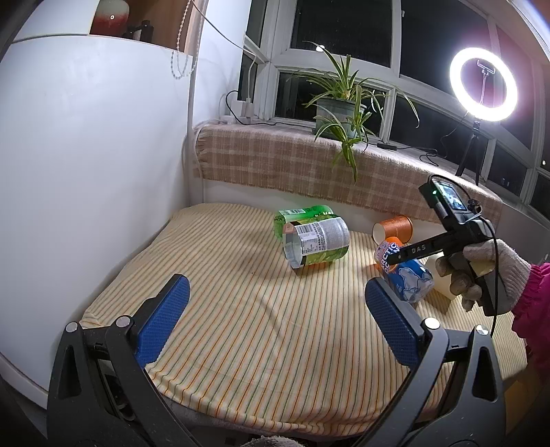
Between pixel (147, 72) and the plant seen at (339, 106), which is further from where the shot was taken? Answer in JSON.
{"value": "plant seen at (339, 106)"}
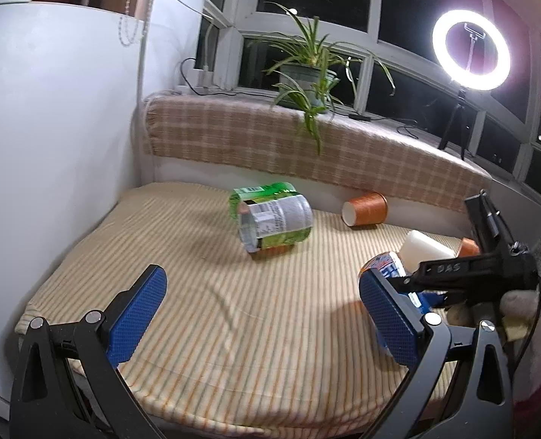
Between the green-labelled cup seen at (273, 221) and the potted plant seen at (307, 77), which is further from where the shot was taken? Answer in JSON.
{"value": "potted plant"}
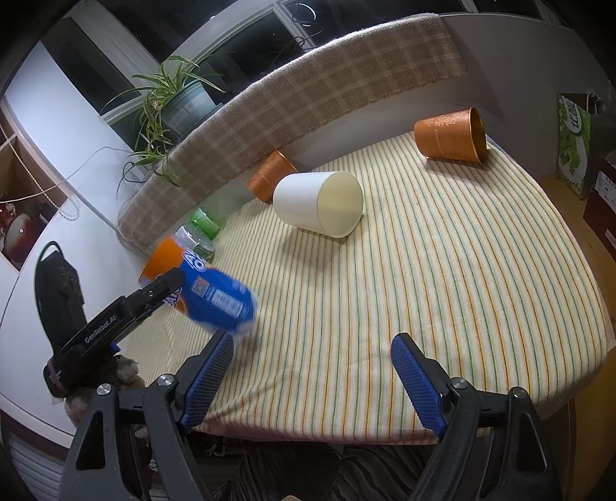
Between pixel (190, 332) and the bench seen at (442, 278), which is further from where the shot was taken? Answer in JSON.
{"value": "pixel (190, 332)"}
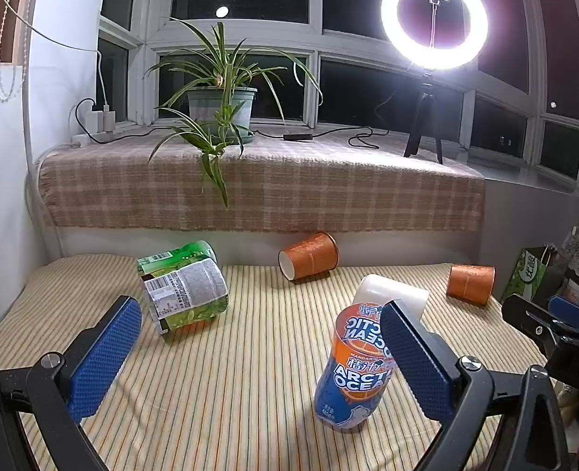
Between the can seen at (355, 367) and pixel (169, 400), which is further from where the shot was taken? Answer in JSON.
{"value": "pixel (169, 400)"}
